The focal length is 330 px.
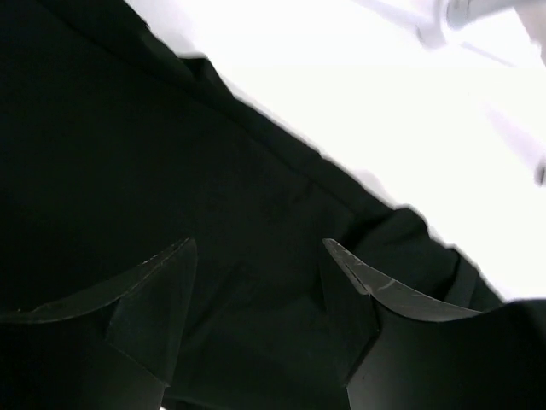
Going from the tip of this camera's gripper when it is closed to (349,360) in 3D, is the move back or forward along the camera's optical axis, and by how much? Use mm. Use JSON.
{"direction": "back", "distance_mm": 52}

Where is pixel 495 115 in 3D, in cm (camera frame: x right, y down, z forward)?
(30.4, -13.0, 45.6)

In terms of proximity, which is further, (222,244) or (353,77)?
(353,77)

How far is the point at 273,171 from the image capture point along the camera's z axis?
26.1 centimetres

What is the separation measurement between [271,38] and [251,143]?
3.89 inches

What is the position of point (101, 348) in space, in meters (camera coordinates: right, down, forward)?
(-0.035, 0.028, 0.066)

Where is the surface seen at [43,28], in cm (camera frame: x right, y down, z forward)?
(-13.8, -10.8, 19.7)

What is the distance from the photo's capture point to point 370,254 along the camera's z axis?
11.85 inches

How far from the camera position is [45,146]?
7.72 inches

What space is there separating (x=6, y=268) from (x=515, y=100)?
2.002ft

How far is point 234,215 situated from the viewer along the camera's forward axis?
9.93 inches

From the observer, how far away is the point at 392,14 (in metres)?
0.33

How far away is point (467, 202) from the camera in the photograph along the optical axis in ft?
1.46

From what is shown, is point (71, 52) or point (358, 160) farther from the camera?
point (358, 160)

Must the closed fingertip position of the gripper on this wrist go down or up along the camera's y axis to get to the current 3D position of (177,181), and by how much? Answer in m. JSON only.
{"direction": "up", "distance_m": 0.035}

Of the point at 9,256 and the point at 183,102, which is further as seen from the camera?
the point at 183,102

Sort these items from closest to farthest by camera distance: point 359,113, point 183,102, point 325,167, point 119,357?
point 119,357
point 183,102
point 325,167
point 359,113

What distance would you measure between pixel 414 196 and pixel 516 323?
0.38 metres

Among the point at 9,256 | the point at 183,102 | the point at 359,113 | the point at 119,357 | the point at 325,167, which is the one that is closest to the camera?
the point at 119,357

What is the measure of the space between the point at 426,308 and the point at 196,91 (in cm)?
20.7

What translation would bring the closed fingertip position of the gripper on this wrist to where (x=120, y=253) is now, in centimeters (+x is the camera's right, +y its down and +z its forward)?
(-9.4, 1.2, 6.4)

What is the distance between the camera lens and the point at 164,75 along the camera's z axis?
0.726ft

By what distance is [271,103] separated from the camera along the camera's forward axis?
0.935ft

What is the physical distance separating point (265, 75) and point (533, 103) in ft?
1.52

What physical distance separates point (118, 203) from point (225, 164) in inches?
3.04

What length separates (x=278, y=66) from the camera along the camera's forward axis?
0.28m

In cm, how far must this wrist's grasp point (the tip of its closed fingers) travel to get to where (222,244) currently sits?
10.7
